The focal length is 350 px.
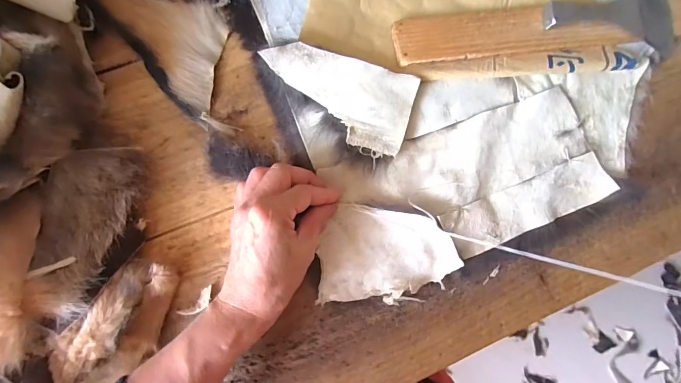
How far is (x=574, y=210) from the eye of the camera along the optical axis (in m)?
0.34

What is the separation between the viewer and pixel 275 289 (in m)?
0.26

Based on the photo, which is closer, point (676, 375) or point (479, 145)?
point (479, 145)

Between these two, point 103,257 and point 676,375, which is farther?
point 676,375

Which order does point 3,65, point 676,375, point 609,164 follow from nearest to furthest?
point 3,65
point 609,164
point 676,375

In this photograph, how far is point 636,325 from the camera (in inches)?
45.02

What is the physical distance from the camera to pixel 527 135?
346 millimetres

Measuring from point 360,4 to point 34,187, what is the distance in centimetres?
34.4

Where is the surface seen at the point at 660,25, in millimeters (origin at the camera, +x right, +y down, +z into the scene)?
(322, -168, 350)

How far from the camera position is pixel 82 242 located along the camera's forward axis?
28.9 centimetres

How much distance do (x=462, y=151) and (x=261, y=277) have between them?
0.22 metres

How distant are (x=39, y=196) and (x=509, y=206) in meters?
0.43

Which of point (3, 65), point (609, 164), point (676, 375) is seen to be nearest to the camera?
point (3, 65)

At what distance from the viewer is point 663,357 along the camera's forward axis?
3.732 ft

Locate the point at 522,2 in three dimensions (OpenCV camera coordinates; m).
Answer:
(0.188, -0.195, 0.359)

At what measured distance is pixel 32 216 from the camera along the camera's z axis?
0.29 m

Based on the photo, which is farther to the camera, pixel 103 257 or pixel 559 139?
pixel 559 139

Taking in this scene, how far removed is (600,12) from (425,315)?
343 mm

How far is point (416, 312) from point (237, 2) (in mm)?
349

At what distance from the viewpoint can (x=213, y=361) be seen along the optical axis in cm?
23.8

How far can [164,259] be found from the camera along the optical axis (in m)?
0.32

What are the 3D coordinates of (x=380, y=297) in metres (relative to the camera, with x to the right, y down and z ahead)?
(0.037, 0.100, 0.325)

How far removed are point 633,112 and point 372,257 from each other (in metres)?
0.30
